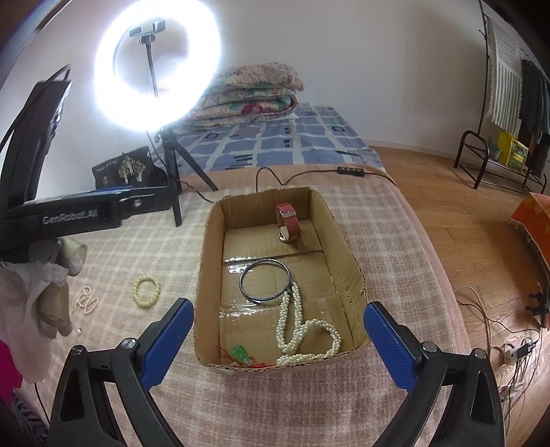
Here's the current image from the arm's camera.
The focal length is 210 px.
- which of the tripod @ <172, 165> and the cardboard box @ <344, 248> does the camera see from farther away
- the tripod
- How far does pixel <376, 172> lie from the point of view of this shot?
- 48.9 cm
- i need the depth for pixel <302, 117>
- 99.5 cm
